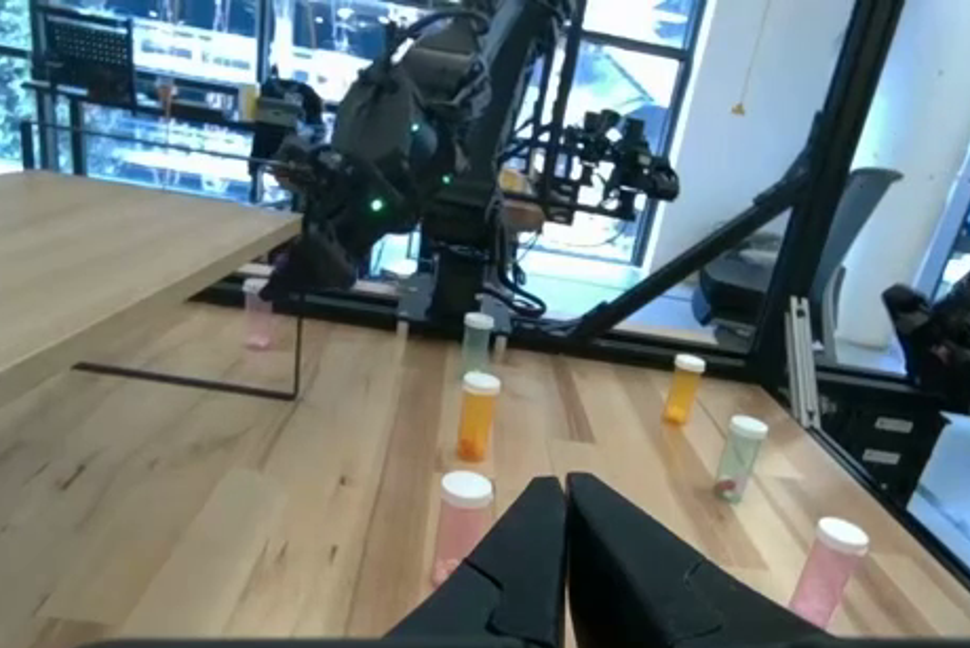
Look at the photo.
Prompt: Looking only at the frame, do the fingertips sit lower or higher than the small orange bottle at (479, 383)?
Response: The fingertips are lower in the frame.

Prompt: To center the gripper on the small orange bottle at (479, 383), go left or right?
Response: Left, that's it.

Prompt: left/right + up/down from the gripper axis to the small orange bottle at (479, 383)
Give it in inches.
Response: It's 1.0in to the left and 4.3in down in the gripper's frame.

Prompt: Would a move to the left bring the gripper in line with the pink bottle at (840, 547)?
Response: No

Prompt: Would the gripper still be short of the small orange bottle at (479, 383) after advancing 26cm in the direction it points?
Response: Yes

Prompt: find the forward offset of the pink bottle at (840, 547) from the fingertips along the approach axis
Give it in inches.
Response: It's 8.6in.

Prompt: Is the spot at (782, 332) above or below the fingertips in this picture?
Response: In the picture, the spot at (782, 332) is above the fingertips.

